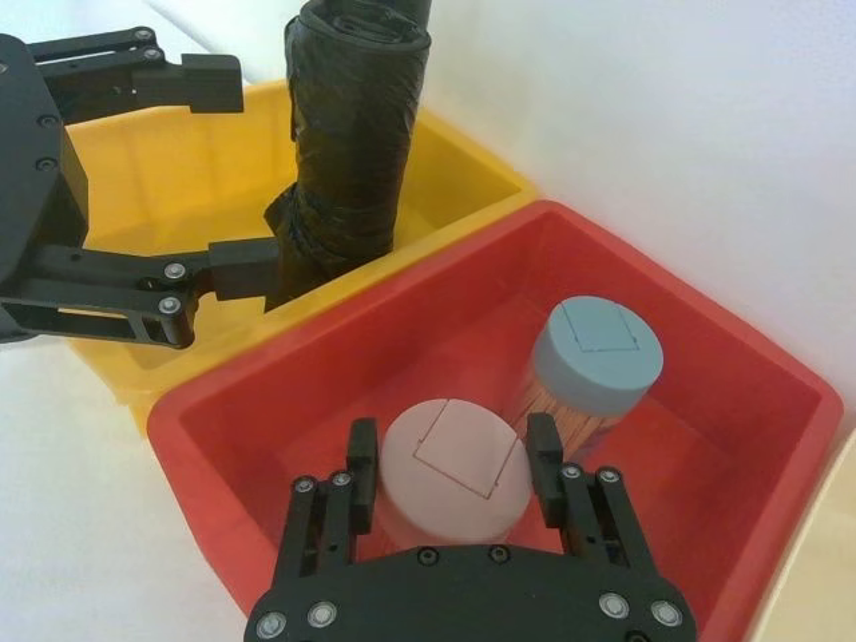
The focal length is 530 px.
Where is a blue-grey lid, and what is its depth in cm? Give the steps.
Pixel: (598, 359)
Edges: (543, 330), (651, 384)
Span in the image = sqrt((651 - 543)^2 + (384 - 330)^2) = 121 px
True span ≈ 4.5 cm
Depth = focal length * true span / span in the image = 530 * 4.5 / 121 = 19.7 cm
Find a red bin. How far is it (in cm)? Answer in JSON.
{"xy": [336, 323], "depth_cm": 20.6}
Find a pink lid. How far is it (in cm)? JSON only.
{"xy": [455, 466], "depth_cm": 15.5}
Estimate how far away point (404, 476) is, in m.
0.154
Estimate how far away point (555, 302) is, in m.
0.312
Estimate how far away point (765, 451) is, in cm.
23.7
